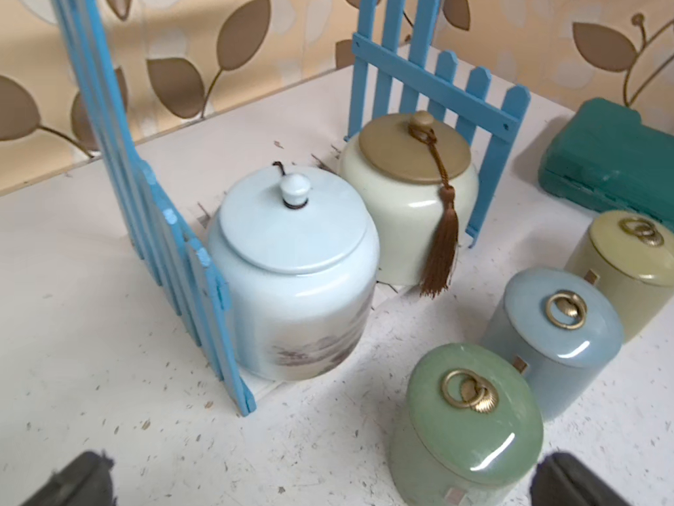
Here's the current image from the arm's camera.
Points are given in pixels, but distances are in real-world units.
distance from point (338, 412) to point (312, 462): 4.0 centimetres
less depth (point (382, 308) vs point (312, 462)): Point (312, 462)
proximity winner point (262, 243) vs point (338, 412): Point (262, 243)
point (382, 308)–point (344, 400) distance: 9.4 centimetres
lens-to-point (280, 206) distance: 28.3 centimetres
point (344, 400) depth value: 35.2 centimetres
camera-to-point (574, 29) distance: 72.3 centimetres
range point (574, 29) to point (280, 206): 69.8 centimetres
